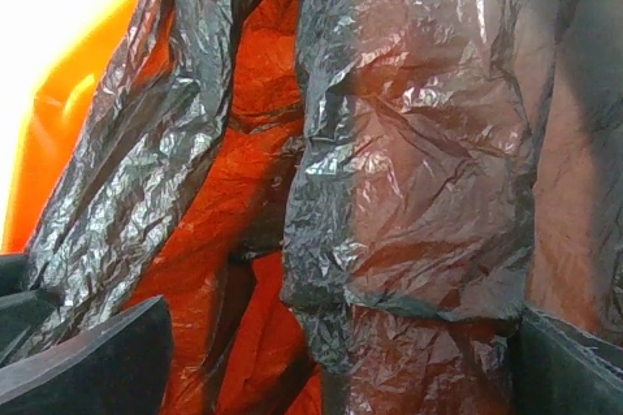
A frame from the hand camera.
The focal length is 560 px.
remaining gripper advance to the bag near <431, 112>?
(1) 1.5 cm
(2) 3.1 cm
(1)
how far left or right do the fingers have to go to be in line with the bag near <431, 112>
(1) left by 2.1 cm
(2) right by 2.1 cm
(2)
